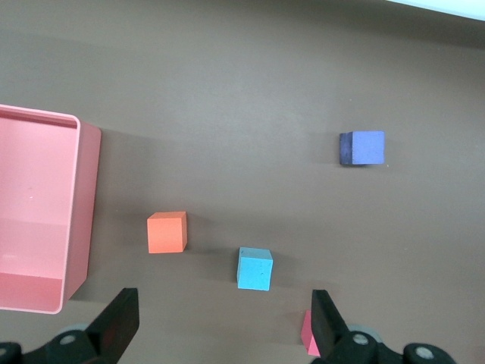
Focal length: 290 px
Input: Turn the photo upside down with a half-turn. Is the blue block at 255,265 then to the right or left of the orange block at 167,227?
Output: left
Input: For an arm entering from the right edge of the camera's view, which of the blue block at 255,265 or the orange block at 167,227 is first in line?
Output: the blue block
